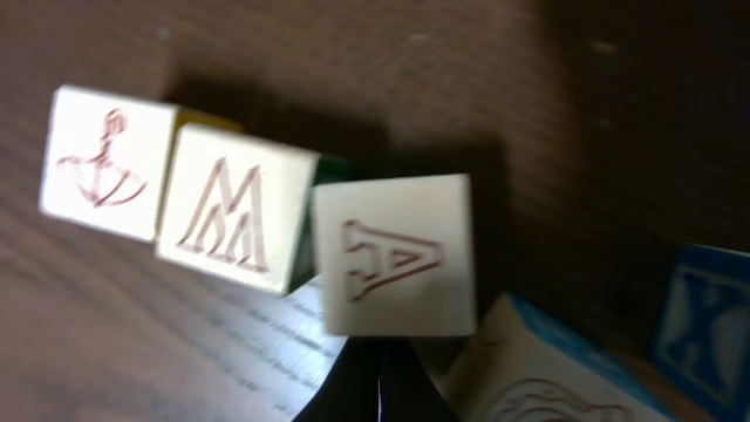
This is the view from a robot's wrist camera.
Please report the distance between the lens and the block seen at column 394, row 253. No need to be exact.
about 3 inches
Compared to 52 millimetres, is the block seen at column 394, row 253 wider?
no
